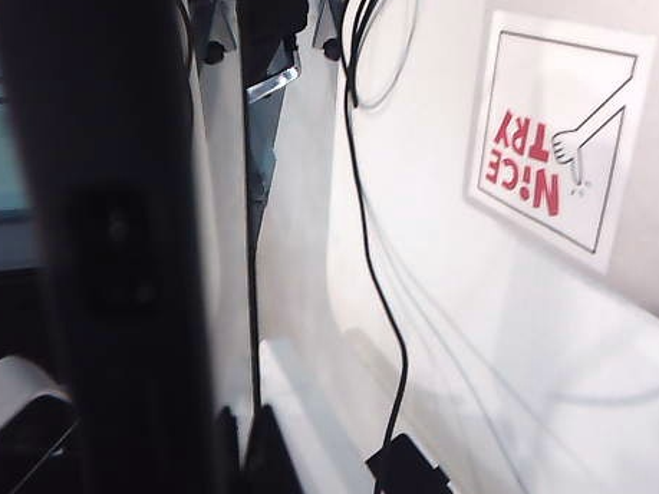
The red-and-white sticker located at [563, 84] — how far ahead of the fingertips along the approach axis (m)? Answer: 0.184 meters
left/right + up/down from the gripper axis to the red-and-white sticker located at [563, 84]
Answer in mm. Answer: right by 115 millimeters, down by 22 millimeters
